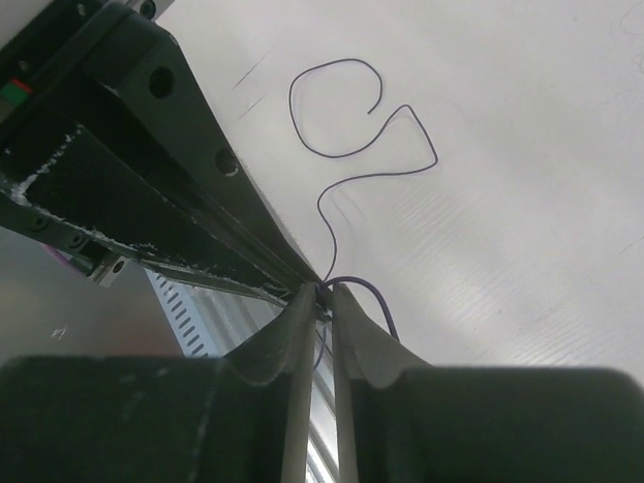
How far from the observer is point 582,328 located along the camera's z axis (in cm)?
28.4

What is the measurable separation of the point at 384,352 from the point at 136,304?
434 mm

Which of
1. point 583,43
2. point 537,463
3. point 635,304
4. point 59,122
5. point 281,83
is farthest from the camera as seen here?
point 281,83

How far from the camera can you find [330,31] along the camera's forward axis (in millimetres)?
429

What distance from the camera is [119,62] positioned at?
0.10 m

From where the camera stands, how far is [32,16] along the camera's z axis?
9.7 centimetres

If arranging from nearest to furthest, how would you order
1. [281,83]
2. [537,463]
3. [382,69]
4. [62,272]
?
1. [537,463]
2. [382,69]
3. [281,83]
4. [62,272]

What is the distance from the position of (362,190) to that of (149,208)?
0.900 ft

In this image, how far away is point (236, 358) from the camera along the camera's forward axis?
7.8 cm

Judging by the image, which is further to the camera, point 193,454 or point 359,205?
point 359,205

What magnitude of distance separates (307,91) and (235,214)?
0.33 meters

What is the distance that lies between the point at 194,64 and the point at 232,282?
1.447 feet

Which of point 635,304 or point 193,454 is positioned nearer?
point 193,454

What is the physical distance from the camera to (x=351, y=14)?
422mm

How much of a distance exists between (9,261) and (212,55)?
15.96 inches

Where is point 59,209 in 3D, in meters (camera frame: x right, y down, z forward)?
(-0.068, -0.008, 0.104)

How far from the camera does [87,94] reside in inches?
3.86

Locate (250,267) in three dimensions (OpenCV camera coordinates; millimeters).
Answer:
(-25, 9, 143)

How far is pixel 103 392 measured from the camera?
3.2 cm

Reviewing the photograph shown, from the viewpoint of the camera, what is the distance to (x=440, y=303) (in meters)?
0.33

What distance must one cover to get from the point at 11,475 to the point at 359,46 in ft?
1.45

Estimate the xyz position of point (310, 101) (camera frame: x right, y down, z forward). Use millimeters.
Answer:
(-12, -145, 420)

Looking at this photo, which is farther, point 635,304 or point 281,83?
point 281,83
